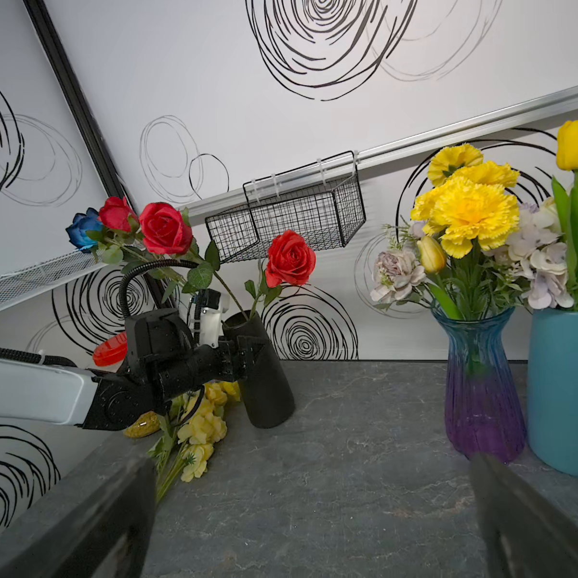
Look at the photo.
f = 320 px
[INFO] axial distance tip to the plain teal vase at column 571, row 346: 0.234 m.
[INFO] the plain teal vase left-right relation to gripper: Right.
